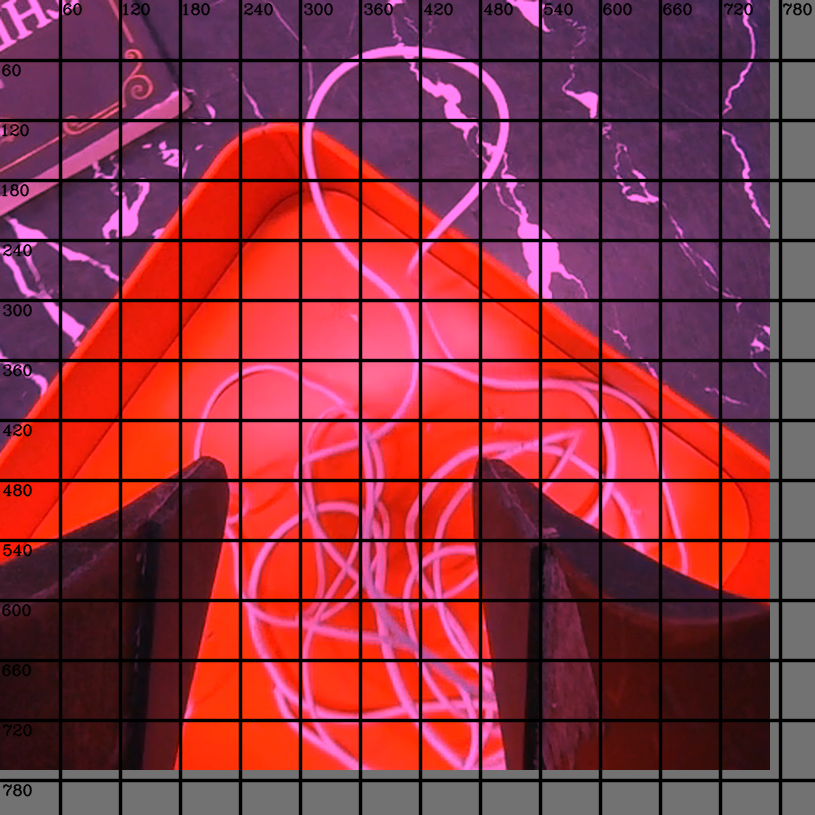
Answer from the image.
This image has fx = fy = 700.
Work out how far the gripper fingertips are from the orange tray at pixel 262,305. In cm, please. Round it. 9
